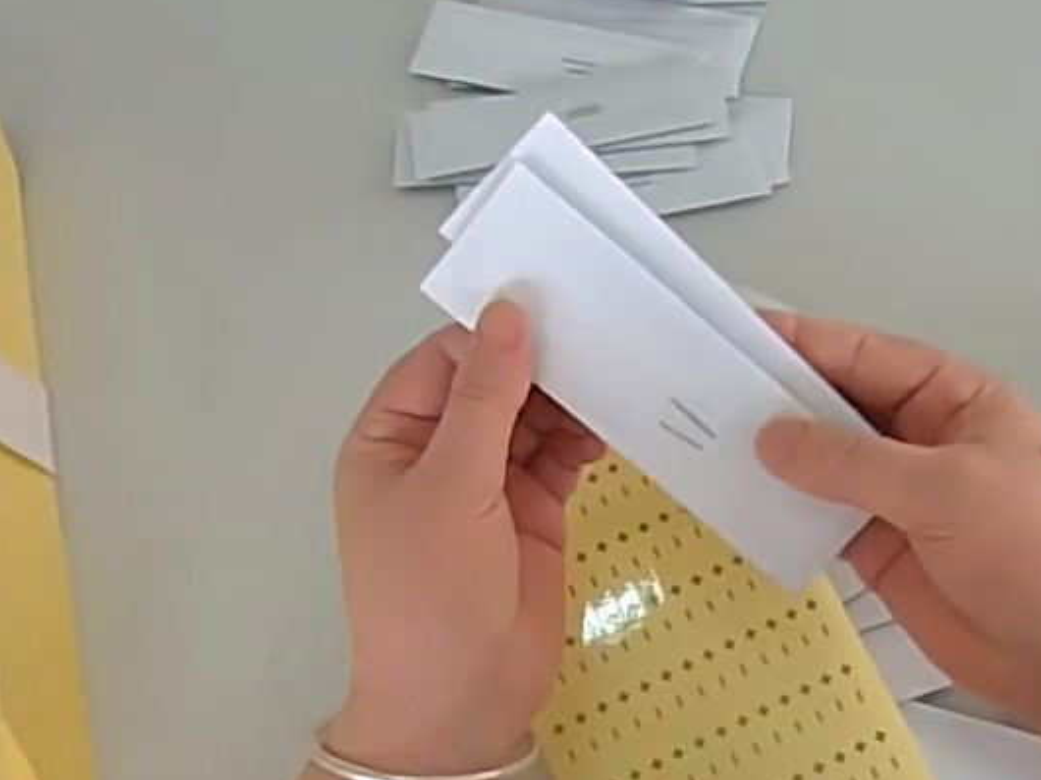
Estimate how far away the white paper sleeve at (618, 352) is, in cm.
32.8
